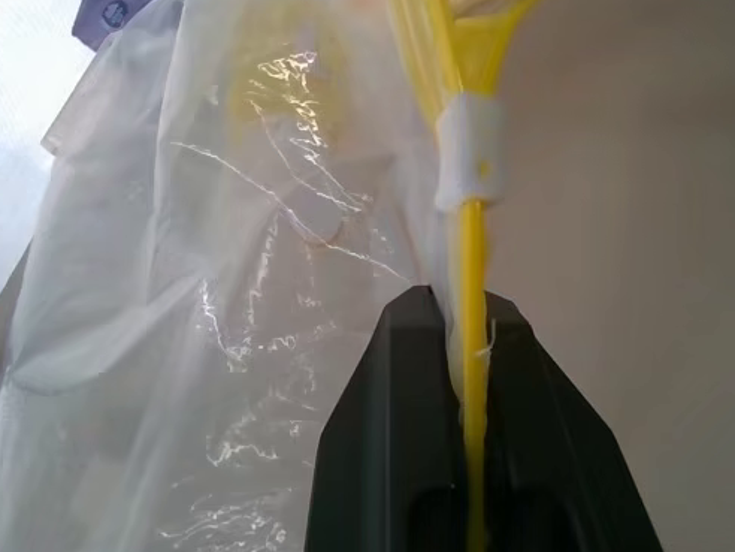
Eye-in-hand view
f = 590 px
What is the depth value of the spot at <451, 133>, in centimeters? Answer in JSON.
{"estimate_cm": 7.1}
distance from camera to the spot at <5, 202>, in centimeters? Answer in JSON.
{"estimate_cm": 75.3}
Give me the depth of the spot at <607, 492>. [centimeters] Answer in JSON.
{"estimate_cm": 6.0}
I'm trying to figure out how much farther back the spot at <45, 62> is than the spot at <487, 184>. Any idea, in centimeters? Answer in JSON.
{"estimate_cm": 68.1}
